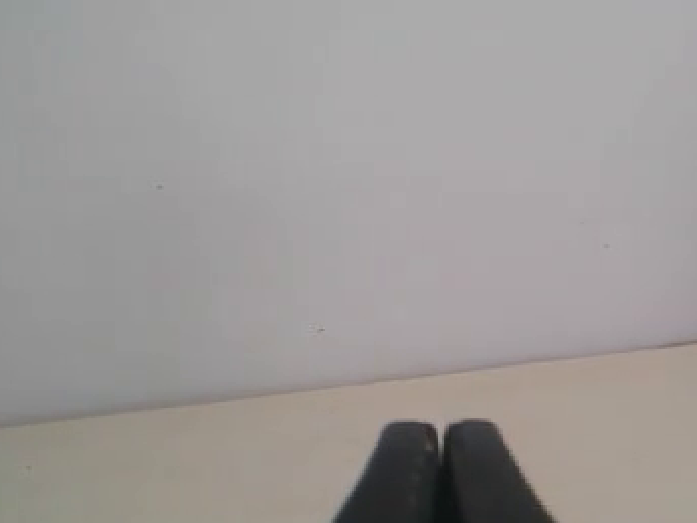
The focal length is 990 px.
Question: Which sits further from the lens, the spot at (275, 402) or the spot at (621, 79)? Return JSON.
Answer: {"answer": "spot at (275, 402)"}

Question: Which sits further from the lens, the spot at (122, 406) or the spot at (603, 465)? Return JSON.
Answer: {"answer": "spot at (122, 406)"}

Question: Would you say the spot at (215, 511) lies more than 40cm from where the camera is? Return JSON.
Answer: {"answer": true}

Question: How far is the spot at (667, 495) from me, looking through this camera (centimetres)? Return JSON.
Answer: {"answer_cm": 52.8}

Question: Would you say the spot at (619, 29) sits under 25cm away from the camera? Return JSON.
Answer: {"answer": false}

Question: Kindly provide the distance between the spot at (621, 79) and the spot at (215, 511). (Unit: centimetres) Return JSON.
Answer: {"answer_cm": 36.0}

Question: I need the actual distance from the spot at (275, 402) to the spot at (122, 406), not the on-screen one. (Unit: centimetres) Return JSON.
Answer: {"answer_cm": 12.1}

